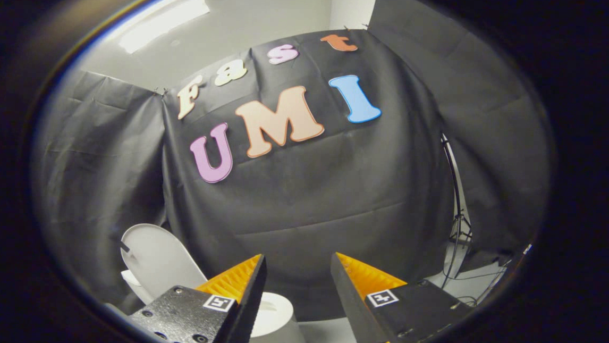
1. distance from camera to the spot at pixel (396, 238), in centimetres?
The depth is 58.6 centimetres.
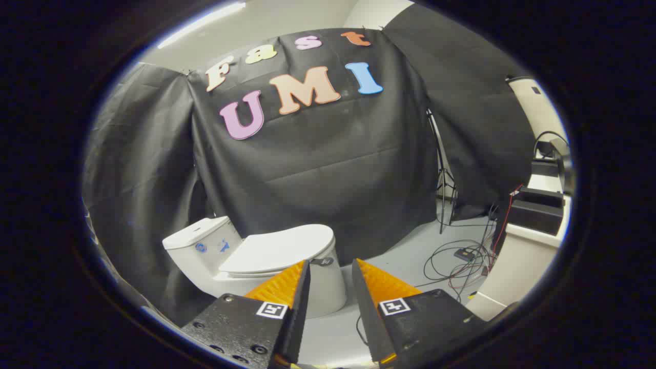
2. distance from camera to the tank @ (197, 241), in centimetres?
The depth is 34.2 centimetres.
